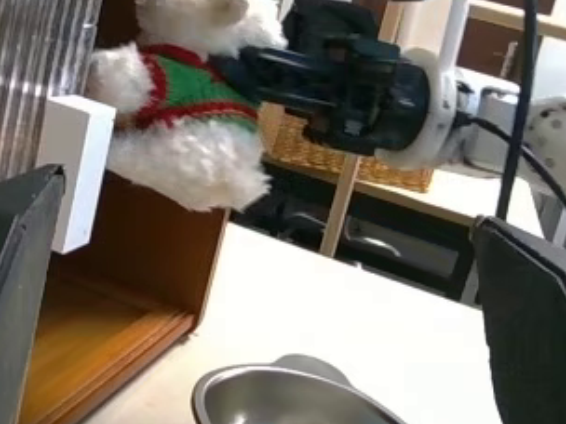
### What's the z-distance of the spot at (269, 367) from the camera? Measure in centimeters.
It's roughly 42.7 centimeters from the lens.

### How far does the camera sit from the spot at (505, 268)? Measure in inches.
I'd say 4.1 inches.

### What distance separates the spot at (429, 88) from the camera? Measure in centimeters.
Close to 37.6 centimeters.

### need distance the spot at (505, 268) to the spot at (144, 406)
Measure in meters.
~0.361 meters

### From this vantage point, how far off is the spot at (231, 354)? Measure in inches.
20.3 inches or so.

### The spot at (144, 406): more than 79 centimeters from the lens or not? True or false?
False.

